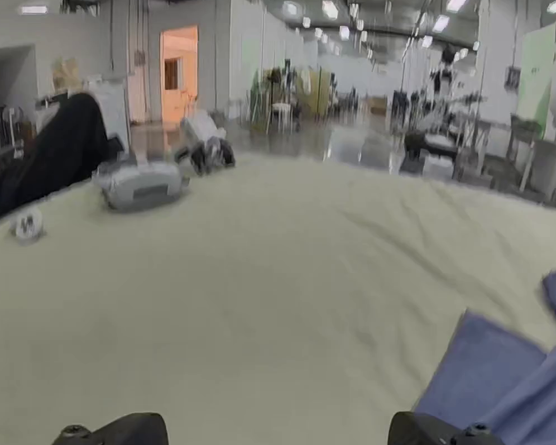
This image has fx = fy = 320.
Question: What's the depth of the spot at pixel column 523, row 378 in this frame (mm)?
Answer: From where the picture was taken, the spot at pixel column 523, row 378 is about 252 mm away.

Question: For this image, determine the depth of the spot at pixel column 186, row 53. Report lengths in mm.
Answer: Seen from the camera, the spot at pixel column 186, row 53 lies at a depth of 6428 mm.

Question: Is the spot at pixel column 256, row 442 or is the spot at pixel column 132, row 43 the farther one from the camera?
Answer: Between the spot at pixel column 256, row 442 and the spot at pixel column 132, row 43, the object deeper in the scene is the spot at pixel column 132, row 43.

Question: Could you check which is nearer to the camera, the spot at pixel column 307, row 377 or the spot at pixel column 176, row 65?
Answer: The spot at pixel column 307, row 377 and the spot at pixel column 176, row 65 differ in depth, and the closer of them is the spot at pixel column 307, row 377.

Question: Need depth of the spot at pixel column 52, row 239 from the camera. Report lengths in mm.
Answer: Relative to the camera, the spot at pixel column 52, row 239 sits at a depth of 541 mm.

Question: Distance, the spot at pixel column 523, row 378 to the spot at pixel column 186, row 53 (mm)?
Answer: The distance from the spot at pixel column 523, row 378 to the spot at pixel column 186, row 53 is 7740 mm.

